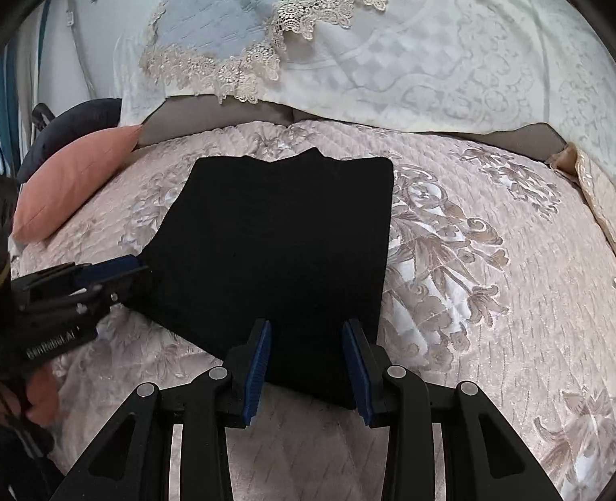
The spot at pixel [332, 214] lies at roughly 0.177 meters from the camera.
The spot at pixel [102, 321] and the spot at pixel [332, 450] sit about 0.218 meters from each other.
In camera coordinates, the spot at pixel [429, 104] has a depth of 0.294 meters.
For the spot at pixel [198, 127] versus the spot at pixel [238, 364], the deeper object is the spot at pixel [198, 127].
The camera sees the spot at pixel [332, 450] at a depth of 0.089 meters.
As for the spot at pixel [256, 312] and the spot at pixel [102, 321], the farther away is the spot at pixel [102, 321].
The distance from the spot at pixel [429, 104] to the spot at pixel [332, 214] is 0.281 meters.
The segment joining the spot at pixel [238, 364] and the spot at pixel [198, 127] has a length of 0.600 meters.
